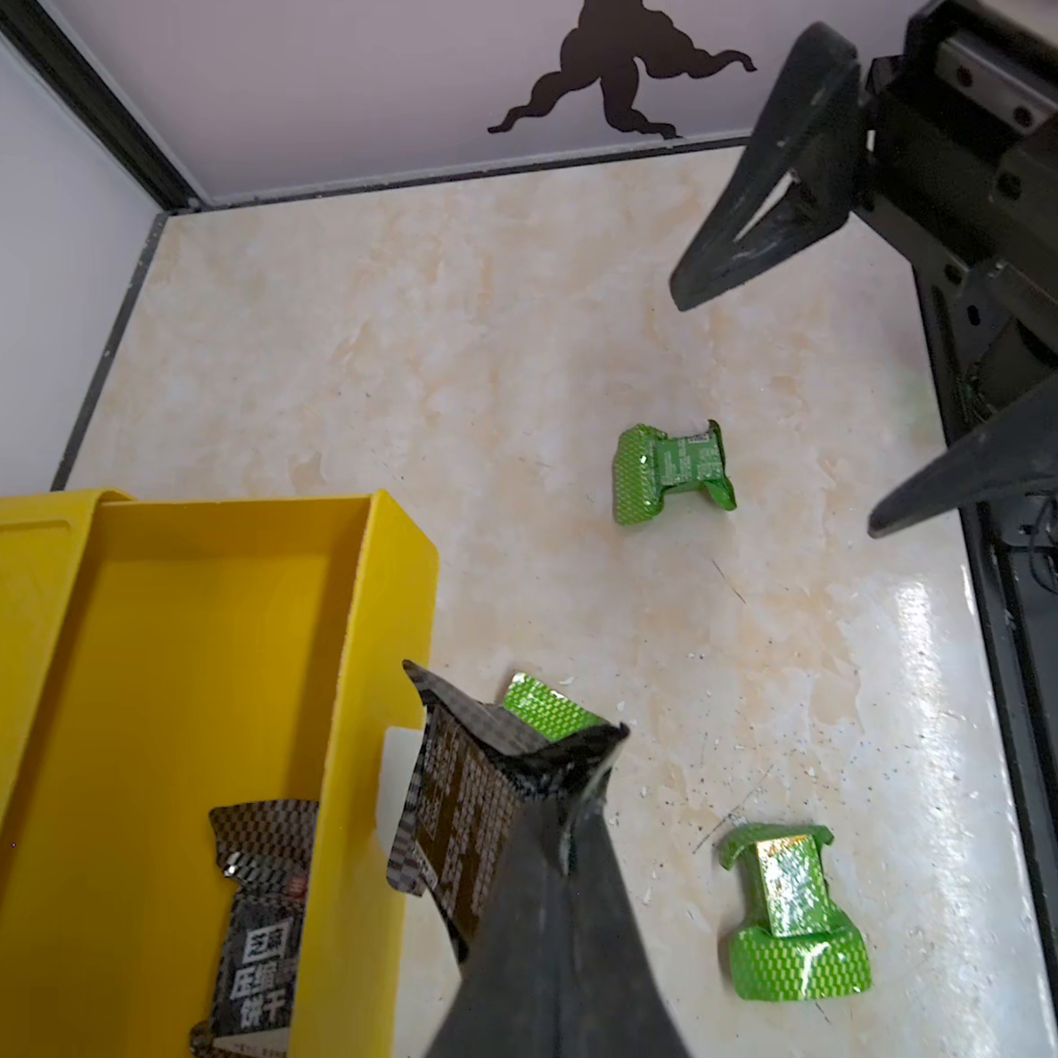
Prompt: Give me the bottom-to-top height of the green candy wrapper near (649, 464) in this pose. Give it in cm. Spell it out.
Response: two centimetres

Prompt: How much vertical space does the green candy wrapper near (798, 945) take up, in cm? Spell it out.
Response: two centimetres

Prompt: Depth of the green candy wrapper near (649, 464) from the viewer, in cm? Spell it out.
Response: forty-one centimetres

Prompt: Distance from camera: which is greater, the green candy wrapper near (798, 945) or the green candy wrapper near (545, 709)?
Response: the green candy wrapper near (545, 709)

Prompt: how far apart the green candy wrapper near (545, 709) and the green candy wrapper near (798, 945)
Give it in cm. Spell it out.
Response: seventeen centimetres

